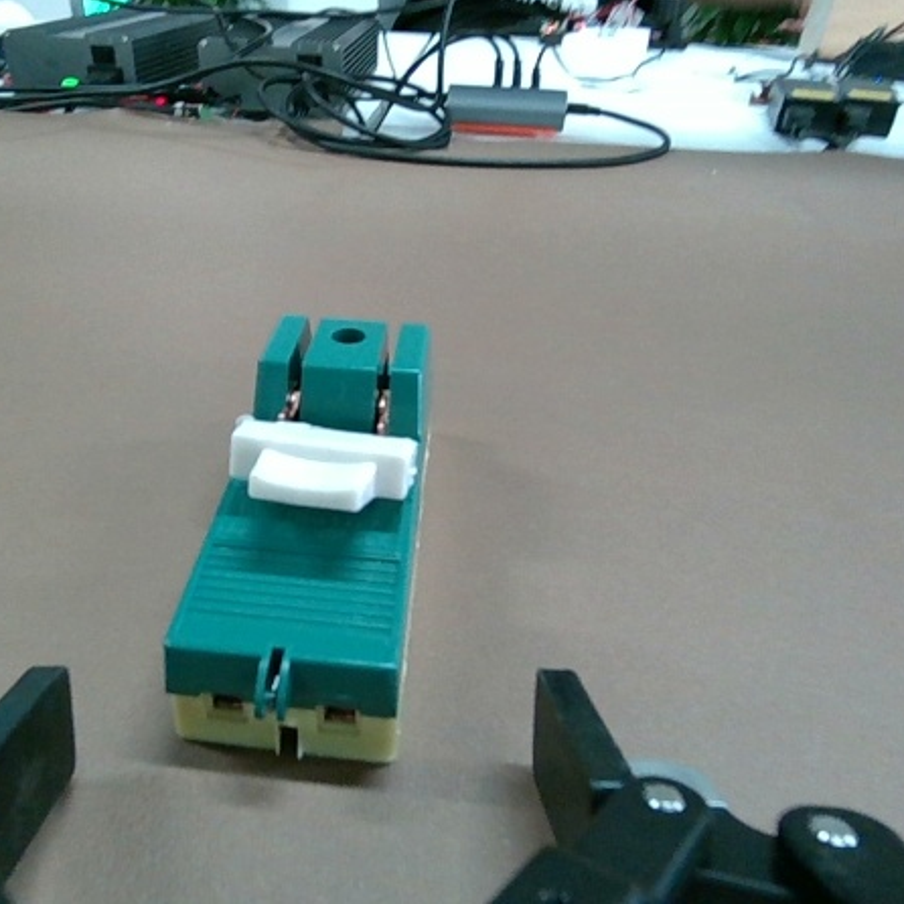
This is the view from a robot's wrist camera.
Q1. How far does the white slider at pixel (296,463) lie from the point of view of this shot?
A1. roughly 15.9 centimetres

